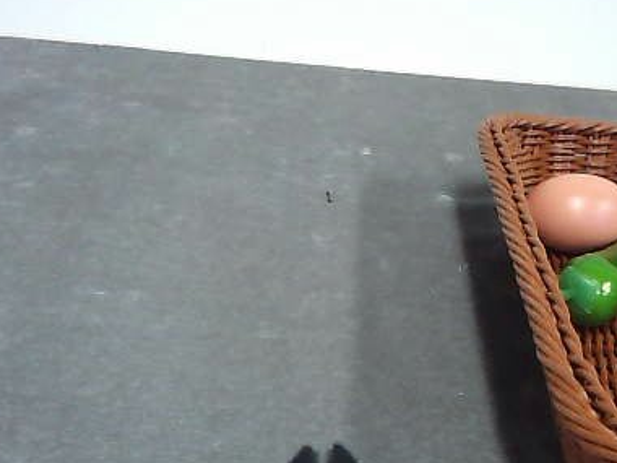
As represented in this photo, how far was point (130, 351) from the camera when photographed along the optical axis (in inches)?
12.90

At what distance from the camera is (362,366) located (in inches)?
12.99

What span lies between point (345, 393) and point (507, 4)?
1.618ft

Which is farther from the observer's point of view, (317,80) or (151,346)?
(317,80)

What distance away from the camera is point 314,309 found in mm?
366

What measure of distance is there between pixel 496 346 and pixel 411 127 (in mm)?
286

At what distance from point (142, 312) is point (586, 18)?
53.0 cm

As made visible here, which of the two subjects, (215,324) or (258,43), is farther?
(258,43)

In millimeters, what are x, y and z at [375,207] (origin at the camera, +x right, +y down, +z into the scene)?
(43, -15, 471)

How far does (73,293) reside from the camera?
0.364 meters

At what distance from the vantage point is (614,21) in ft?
2.272

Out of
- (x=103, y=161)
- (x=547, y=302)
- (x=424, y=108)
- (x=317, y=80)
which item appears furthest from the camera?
(x=317, y=80)

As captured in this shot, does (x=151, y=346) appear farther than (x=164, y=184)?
No

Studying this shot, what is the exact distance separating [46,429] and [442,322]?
18.9 cm

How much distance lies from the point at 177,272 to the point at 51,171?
145mm

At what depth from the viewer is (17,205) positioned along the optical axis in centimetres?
43.7

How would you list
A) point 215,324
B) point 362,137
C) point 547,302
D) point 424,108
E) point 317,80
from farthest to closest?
point 317,80 → point 424,108 → point 362,137 → point 215,324 → point 547,302

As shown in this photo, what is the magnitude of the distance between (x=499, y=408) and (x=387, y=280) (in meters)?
0.106

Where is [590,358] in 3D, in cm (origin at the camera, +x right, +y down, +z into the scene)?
(12.7, 5.7, 32.8)

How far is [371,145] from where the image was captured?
558 mm

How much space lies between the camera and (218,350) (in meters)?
0.333

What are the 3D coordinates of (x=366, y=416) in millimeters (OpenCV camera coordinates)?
(24, 77, 301)

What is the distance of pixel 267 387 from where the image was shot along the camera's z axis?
1.027ft
